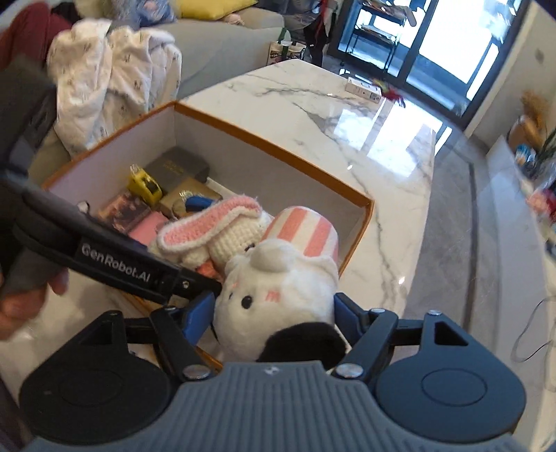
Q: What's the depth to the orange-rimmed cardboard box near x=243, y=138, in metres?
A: 0.299
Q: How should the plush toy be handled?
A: Grip its soft body gently but firmly, and lift it clear of the bin's rim before moving it sideways.
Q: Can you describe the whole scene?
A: A black gripper is holding a white plush toy with pink stripes over an open bin on a marble-patterned surface. The bin has an orange-brown rim and holds several small items. A sofa with fabric on it and a bright window are in the background.
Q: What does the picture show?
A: A black gripper holds a soft white and pink toy at an open bin of assorted items on a marble-look surface.
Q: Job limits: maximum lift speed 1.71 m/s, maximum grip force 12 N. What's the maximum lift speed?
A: The maximum lift speed is 1.71 m/s.
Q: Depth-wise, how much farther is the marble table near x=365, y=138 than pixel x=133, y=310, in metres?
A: 0.294
